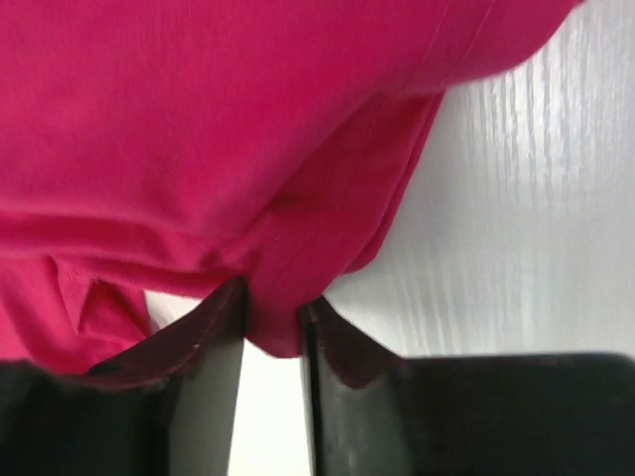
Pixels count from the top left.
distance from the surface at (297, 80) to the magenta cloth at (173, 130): 4cm
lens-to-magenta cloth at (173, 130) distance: 12cm
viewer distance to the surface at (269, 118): 11cm
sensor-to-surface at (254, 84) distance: 11cm
